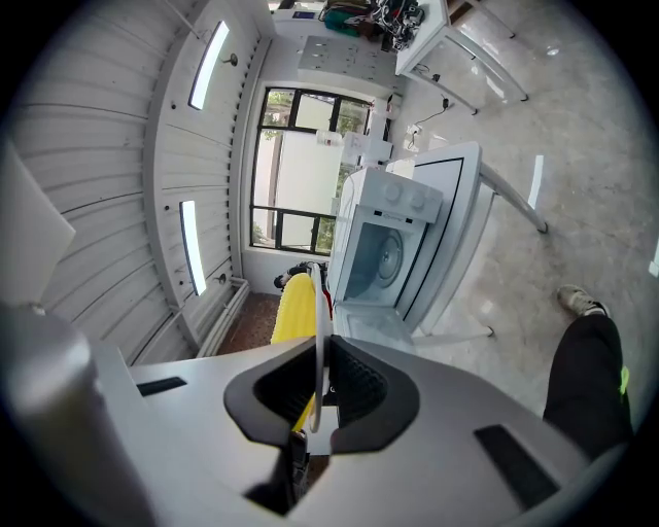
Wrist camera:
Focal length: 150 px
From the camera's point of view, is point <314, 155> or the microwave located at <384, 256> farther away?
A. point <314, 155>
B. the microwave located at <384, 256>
A. point <314, 155>
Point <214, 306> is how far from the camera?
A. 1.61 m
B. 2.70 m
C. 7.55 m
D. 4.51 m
B. 2.70 m
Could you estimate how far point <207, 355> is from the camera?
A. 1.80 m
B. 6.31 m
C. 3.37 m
A. 1.80 m
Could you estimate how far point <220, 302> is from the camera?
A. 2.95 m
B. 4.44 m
A. 2.95 m
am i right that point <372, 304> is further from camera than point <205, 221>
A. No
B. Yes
A. No
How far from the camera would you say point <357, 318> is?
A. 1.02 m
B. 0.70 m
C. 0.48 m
C. 0.48 m
